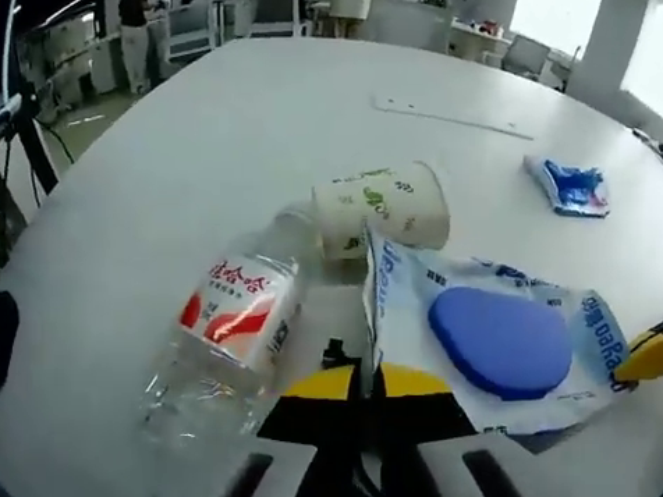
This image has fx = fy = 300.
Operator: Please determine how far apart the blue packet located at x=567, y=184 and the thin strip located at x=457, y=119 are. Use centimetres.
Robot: approx. 20.2 centimetres
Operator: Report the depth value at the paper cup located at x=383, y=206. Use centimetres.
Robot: approx. 17.3 centimetres
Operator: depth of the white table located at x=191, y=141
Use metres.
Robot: approx. 0.321 metres
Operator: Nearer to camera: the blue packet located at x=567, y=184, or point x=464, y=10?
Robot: the blue packet located at x=567, y=184
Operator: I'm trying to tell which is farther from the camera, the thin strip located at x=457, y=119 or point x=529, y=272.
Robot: the thin strip located at x=457, y=119
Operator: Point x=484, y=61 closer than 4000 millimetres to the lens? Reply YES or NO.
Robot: YES
